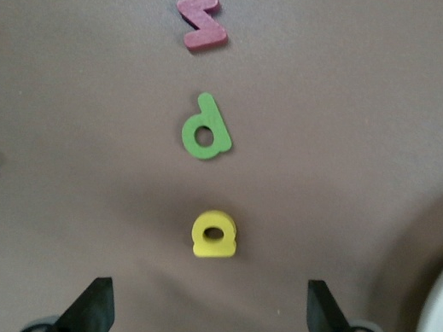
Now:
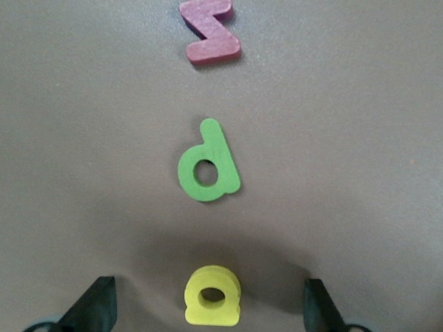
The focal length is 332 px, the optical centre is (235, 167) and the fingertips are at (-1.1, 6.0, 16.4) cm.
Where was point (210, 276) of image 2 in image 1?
[211, 218]
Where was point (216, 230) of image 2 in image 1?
[214, 181]
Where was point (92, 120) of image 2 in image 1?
[110, 98]
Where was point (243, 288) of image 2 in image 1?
[238, 225]
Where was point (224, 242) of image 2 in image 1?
[222, 190]
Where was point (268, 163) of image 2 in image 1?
[253, 127]
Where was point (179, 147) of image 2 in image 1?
[182, 117]
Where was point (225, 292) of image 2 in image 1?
[224, 230]
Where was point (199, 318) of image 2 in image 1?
[204, 252]
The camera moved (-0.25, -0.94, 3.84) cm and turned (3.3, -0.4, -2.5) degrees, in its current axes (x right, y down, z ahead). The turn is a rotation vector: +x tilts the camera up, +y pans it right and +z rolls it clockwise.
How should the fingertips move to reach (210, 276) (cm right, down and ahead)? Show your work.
Same point in image 1: (211, 218)
Lens distortion: small
Corrected for the turn = (211, 218) rotated by (-3.3, 0.4, 2.5) degrees = (210, 237)
Shift in y = 237 − 276 = -39 px
Pixels from centre = 237 − 167 = 70 px
Depth = (focal length × move down − pixels from centre × move ahead) / shift = (332 × (-0.94) − 70 × 3.84) / (-39) = (-312.08 − 268.8) / (-39) = -580.88 / (-39) = 14.9 cm
Right of the camera = (x − centre x) × depth / focal length = (210 − 235) × 14.9 / 332 = -1.1 cm
Down from the camera = (y − centre y) × depth / focal length = (276 − 167) × 14.9 / 332 = 4.9 cm
From the fingertips = (right, down, depth) − fingertips = (-1.1, 4.9, 14.9) − (-1.1, 6.0, 16.4) = (0.0, -1.1, -1.5) cm
Between the fingers? maybe
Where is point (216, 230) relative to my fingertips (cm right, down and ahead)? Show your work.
Same point in image 1: (214, 181)
Lens distortion: small
Corrected for the turn = (214, 181) rotated by (-3.3, 0.4, 2.5) degrees = (215, 199)
Shift in y = 199 − 230 = -31 px
Pixels from centre = 199 − 167 = 32 px
Depth = (focal length × move down − pixels from centre × move ahead) / shift = (332 × (-0.94) − 32 × 3.84) / (-31) = (-312.08 − 122.88) / (-31) = -434.96 / (-31) = 14.0 cm
Right of the camera = (x − centre x) × depth / focal length = (216 − 235) × 14.0 / 332 = -0.8 cm
Down from the camera = (y − centre y) × depth / focal length = (230 − 167) × 14.0 / 332 = 2.7 cm
From the fingertips = (right, down, depth) − fingertips = (-0.8, 2.7, 14.0) − (-1.1, 6.0, 16.4) = (0.3, -3.3, -2.4) cm
Between the fingers? no
